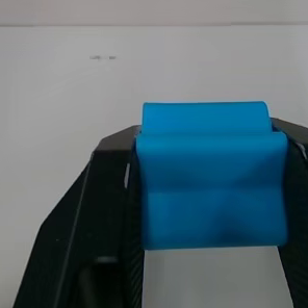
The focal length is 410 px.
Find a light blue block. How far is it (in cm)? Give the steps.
Position in the image: (213, 187)
Opposite edges: (211, 103), (213, 247)
Size in the image = √((213 - 211)² + (247 - 103)²) = 144 px
Actual size ≈ 3.0 cm
Distance = focal length × actual size / size in the image = 410 × 3.0 / 144 = 8.5 cm
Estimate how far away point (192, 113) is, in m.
0.088
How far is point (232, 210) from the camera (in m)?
0.080
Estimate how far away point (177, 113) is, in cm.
8.8
